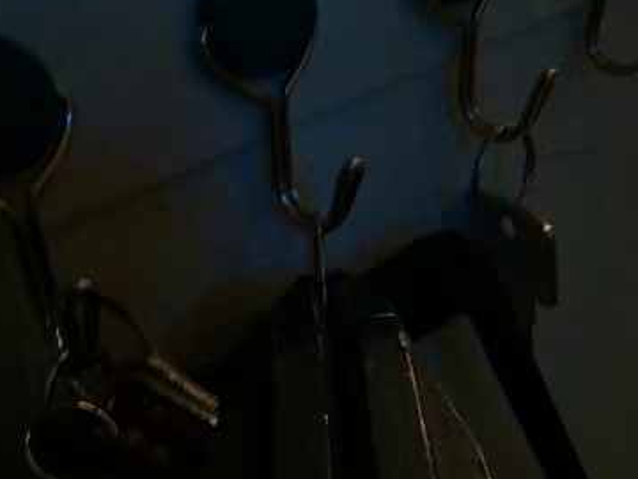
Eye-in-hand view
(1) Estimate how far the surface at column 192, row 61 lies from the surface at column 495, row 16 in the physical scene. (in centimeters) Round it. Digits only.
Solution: 6
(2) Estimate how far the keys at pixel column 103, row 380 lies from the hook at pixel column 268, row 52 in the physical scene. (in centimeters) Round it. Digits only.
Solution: 5
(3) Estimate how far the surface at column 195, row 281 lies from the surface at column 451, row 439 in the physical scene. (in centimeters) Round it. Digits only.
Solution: 5
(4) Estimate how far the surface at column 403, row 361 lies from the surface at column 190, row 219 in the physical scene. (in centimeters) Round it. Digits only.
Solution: 4
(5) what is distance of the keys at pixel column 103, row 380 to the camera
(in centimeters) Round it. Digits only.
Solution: 10
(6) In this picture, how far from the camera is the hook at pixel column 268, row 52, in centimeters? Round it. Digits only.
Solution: 10
